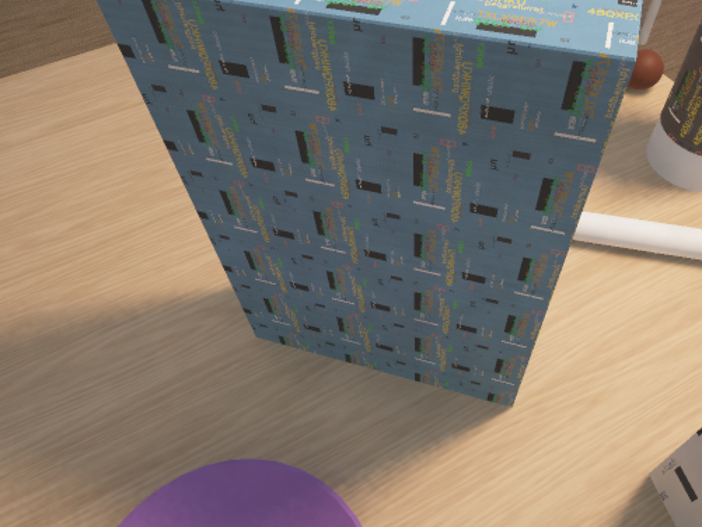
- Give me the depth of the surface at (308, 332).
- 16.3 inches
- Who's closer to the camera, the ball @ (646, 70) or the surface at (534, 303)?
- the surface at (534, 303)
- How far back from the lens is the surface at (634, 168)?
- 20.5 inches
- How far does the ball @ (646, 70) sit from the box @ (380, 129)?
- 17.6 inches
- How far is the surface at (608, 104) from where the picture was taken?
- 7.3 inches
